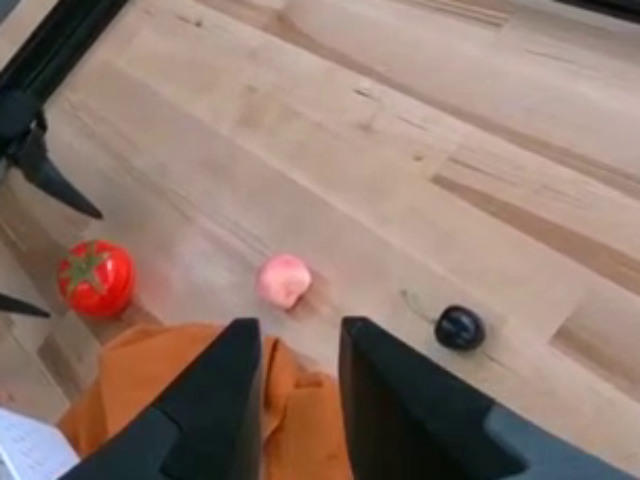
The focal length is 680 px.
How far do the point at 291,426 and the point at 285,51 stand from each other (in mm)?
292

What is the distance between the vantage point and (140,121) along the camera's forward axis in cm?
57.2

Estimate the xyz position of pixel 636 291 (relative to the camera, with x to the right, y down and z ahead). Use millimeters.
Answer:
(153, 25, 352)

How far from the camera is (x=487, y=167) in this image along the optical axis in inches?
16.33

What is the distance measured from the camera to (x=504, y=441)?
2.67 inches

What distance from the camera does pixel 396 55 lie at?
0.481 meters

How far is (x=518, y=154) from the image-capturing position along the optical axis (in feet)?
1.344

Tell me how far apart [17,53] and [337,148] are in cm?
41.7

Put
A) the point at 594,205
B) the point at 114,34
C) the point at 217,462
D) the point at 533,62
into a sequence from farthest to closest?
1. the point at 114,34
2. the point at 533,62
3. the point at 594,205
4. the point at 217,462

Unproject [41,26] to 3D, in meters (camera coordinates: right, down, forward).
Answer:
(-0.295, -0.226, 0.686)

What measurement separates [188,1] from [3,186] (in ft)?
0.811

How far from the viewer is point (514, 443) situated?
0.222 feet

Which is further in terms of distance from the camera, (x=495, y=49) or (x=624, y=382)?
(x=495, y=49)

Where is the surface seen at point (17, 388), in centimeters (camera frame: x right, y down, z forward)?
(-23.2, 11.4, 50.0)

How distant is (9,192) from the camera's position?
2.012ft

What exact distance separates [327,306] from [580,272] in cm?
14.1

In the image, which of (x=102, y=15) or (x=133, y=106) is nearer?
(x=133, y=106)

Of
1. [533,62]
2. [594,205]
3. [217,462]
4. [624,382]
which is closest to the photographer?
[217,462]

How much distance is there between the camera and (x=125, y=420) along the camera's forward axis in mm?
409

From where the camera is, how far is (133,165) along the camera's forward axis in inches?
21.74

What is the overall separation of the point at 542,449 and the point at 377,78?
434 mm

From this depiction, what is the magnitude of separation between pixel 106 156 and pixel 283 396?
0.971 ft

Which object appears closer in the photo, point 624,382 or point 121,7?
point 624,382
